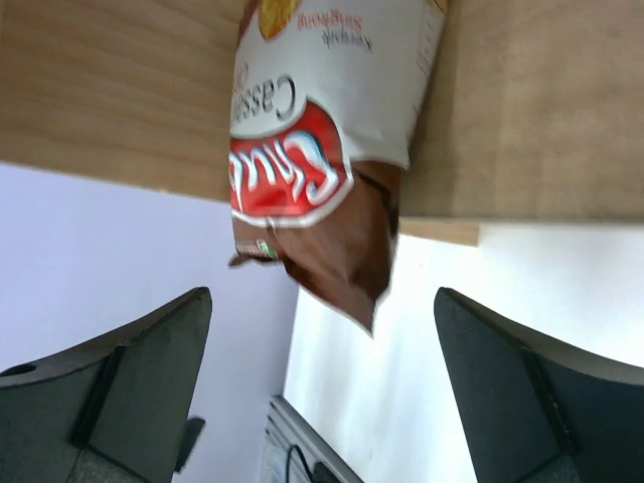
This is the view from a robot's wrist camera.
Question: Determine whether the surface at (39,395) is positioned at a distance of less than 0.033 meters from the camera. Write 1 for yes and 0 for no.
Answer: 0

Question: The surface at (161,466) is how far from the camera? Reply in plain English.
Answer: Relative to the camera, the surface at (161,466) sits at a depth of 0.106 meters.

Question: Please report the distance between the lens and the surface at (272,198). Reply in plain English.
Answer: The estimated depth of the surface at (272,198) from the camera is 0.200 meters.

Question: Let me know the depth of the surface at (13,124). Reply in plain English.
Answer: The surface at (13,124) appears at a camera distance of 0.221 meters.

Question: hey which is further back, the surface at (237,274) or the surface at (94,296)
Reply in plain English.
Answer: Between the surface at (237,274) and the surface at (94,296), the object deeper in the scene is the surface at (237,274).

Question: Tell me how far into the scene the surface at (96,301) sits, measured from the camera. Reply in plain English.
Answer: From the viewpoint of this photo, the surface at (96,301) is 0.637 meters away.

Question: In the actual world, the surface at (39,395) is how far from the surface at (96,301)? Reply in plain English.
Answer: A string stretched from the surface at (39,395) to the surface at (96,301) would measure 0.666 meters.

